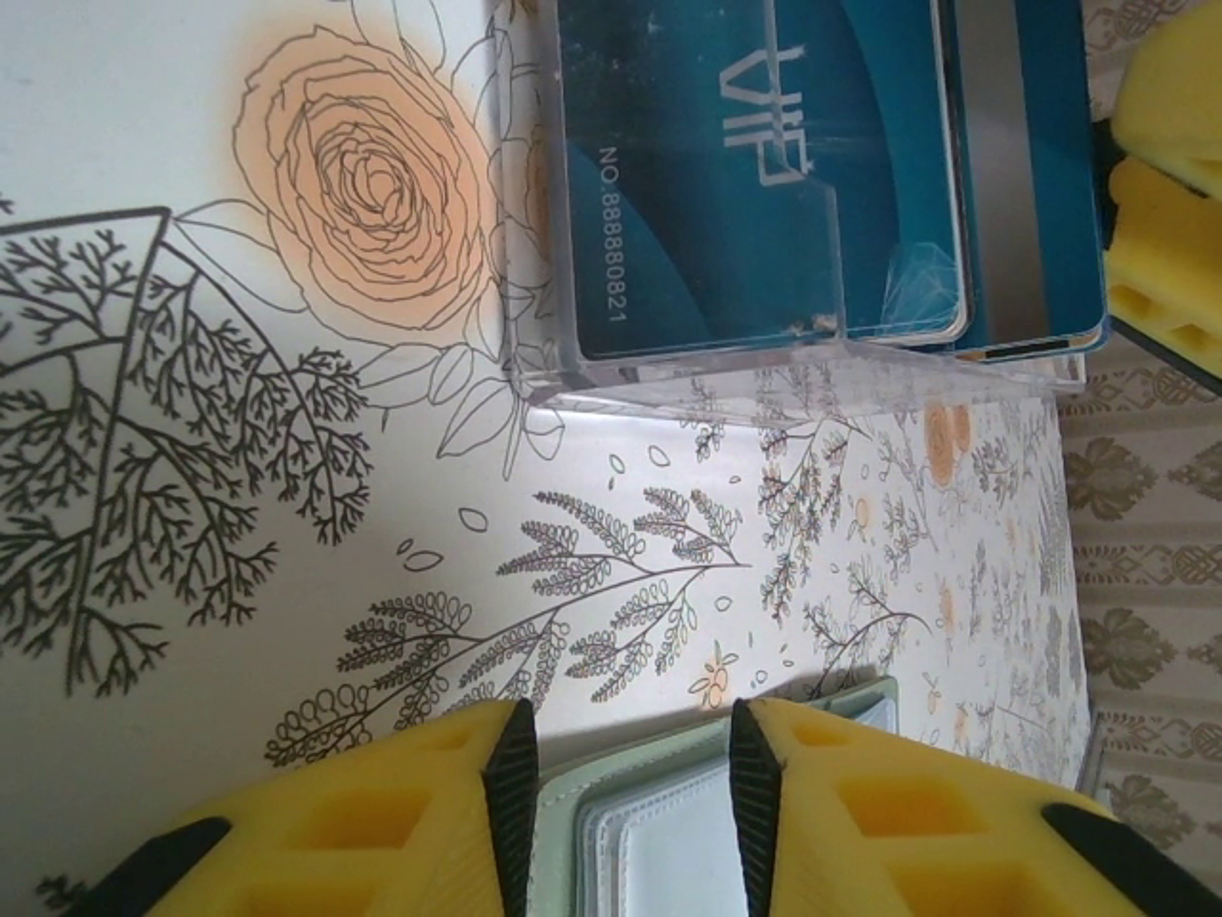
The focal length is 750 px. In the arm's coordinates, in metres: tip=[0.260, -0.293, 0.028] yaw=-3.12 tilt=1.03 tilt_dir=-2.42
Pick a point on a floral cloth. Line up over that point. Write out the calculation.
Floral cloth: at (298, 533)
Where the gripper would land: (506, 711)
Error right in the image: about -0.032 m
Error up in the image: about 0.026 m
Image right, in the arm's axes = (cos(yaw), sin(yaw)) = (cos(-3.12), sin(-3.12)) = (-1.000, -0.022)
Image up, in the arm's axes = (-sin(yaw), cos(yaw)) = (0.022, -1.000)
Move = error right * image right + error up * image up = -0.032 * (-1.000, -0.022) + 0.026 * (0.022, -1.000) = (0.033, -0.025) m
New position = tip + move = (0.260, -0.293) + (0.033, -0.025) = (0.293, -0.318) m
Distance to move = sqrt(0.033^2 + (-0.025)^2) = 0.041 m
Lined up already (within 0.02 m)? 0.041 >= 0.02, so no
